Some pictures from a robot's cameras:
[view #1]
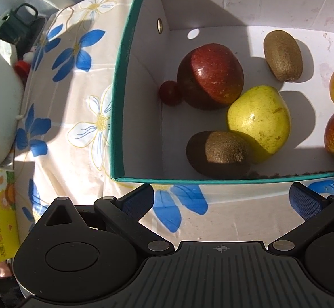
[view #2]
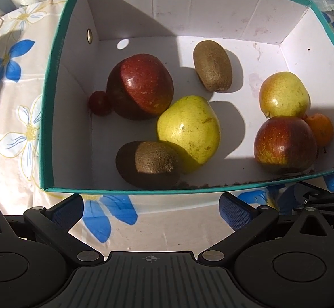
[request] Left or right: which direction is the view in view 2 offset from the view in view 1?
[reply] right
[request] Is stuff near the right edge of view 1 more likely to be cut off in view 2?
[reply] no
